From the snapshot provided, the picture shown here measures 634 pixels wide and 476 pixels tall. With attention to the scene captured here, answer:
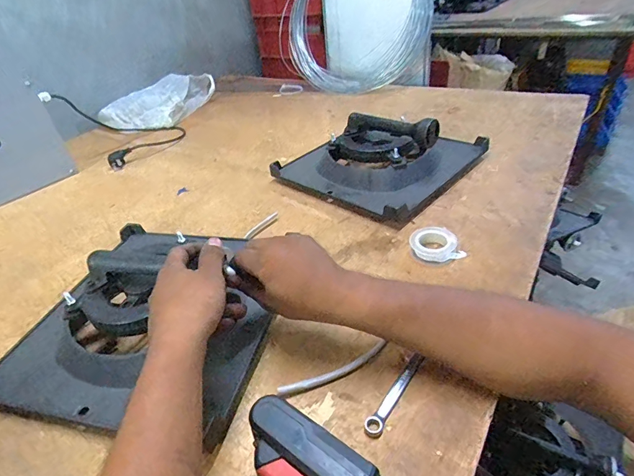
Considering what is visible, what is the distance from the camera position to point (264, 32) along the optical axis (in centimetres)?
148.0

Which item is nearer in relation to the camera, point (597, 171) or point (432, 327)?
point (432, 327)

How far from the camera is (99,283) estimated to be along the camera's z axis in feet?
1.45

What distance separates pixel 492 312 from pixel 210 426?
0.28m

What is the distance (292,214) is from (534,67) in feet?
7.88

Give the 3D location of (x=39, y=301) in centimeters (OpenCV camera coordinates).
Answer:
(-39.8, 9.1, 55.4)

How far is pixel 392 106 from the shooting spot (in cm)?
104.4

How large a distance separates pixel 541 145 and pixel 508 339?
57.4cm

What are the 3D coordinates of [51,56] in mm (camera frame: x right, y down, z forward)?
(-755, -515, 1099)

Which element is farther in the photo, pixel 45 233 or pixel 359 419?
pixel 45 233

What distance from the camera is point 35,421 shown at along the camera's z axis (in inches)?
15.53

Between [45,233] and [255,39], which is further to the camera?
[255,39]

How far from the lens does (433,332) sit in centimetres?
34.0

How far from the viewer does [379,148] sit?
0.67m

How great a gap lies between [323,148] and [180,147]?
440 millimetres

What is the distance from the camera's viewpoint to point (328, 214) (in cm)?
64.6

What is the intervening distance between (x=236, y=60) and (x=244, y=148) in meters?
0.81

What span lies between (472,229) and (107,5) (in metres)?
1.23

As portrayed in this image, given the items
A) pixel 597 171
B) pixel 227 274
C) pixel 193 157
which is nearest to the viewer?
pixel 227 274

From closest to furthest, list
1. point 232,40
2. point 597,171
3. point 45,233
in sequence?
point 45,233 < point 232,40 < point 597,171

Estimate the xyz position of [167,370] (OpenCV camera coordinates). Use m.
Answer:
(-0.103, 0.091, 0.268)

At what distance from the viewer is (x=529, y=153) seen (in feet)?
2.37

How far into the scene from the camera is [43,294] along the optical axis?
1.856 feet
